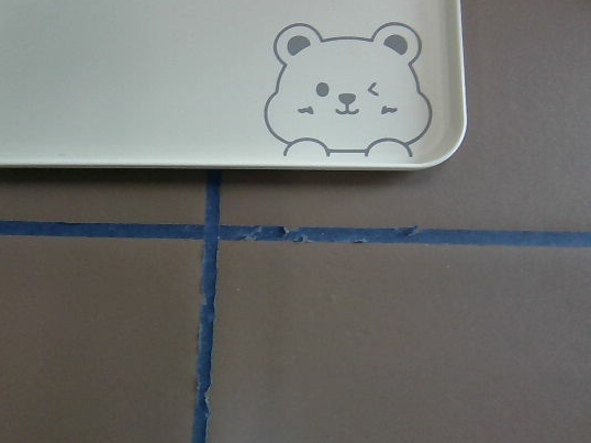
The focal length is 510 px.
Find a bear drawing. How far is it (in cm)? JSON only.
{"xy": [347, 95], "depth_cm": 35.1}
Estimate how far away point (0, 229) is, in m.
0.347
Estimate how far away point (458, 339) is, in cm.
31.9
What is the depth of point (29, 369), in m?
0.329
